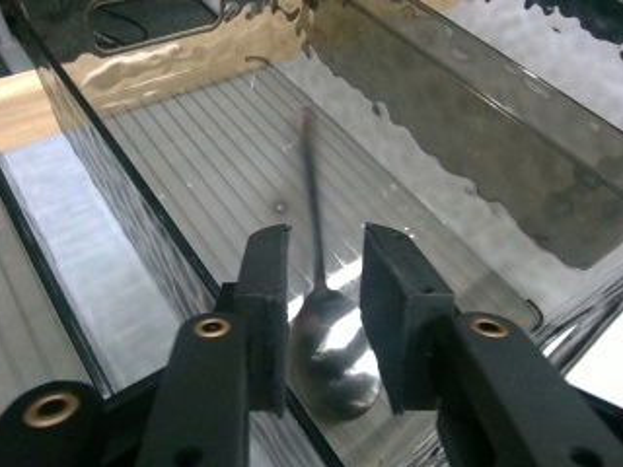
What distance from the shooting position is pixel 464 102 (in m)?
0.203

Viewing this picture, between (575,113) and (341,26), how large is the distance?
0.132 meters

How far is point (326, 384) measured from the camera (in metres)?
0.175

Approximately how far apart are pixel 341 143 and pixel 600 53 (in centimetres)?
21.0

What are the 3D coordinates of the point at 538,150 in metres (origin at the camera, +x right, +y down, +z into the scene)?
(0.097, -0.035, 0.186)

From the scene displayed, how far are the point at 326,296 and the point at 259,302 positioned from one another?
0.413ft

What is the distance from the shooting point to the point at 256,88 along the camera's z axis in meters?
0.287

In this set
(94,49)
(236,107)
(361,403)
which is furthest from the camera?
(236,107)

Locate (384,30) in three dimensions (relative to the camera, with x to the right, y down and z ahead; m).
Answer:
(0.038, -0.107, 0.224)

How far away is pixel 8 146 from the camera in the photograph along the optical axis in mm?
221

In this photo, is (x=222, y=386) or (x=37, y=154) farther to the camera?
(x=37, y=154)

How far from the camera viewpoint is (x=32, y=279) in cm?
18.0

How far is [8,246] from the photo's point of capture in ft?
0.611

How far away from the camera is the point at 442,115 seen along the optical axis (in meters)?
0.216

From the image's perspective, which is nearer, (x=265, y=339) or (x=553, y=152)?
(x=265, y=339)

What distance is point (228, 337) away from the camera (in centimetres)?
6.7

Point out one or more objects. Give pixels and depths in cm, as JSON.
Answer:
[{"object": "spoon", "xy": [329, 341], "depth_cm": 18.3}]

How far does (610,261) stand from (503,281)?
0.177 ft
